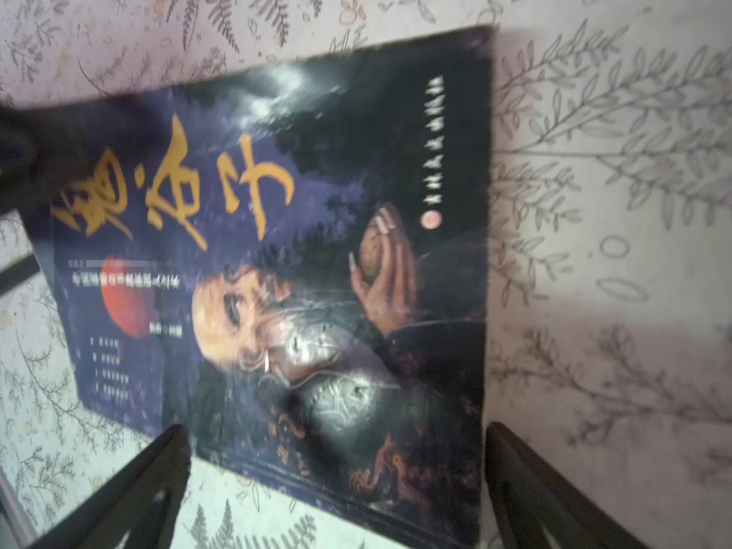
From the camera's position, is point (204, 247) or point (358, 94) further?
point (204, 247)

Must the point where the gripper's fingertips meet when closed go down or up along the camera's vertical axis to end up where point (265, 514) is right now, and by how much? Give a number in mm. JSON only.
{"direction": "down", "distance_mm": 49}

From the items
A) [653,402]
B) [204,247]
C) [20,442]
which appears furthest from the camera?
[20,442]

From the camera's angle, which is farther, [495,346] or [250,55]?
[250,55]

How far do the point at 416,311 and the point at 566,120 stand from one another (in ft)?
0.237

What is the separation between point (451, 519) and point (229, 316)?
0.330 feet

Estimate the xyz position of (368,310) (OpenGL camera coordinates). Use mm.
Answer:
(0, -11, -101)

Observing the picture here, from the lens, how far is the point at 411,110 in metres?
0.096

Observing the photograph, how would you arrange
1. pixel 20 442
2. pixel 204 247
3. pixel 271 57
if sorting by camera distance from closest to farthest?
pixel 204 247
pixel 271 57
pixel 20 442

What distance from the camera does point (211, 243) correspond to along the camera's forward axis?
120 mm

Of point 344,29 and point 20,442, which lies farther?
point 20,442

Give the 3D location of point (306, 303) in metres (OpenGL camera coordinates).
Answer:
(-0.022, -0.010, -0.108)

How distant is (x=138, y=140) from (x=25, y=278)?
0.337 ft

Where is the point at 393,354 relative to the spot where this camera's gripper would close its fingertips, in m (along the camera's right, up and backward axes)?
(0.019, 0.025, -0.005)

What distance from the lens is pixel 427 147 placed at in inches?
3.75

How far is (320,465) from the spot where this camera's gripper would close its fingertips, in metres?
0.025

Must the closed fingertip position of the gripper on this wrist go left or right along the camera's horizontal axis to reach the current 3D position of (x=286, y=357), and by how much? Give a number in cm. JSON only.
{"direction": "left", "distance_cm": 1.9}

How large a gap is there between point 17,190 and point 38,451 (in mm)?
233

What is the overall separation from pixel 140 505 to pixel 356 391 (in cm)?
6.3

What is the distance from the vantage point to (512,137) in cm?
10.6

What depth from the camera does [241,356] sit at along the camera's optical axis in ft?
0.391

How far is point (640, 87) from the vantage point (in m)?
0.095

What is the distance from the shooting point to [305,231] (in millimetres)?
107

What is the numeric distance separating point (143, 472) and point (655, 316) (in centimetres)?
13.8

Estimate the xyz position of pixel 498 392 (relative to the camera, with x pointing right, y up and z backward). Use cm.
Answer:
(4.2, -3.5, -10.4)

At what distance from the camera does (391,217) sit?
0.098 metres

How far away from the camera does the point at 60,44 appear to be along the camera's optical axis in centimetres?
21.8
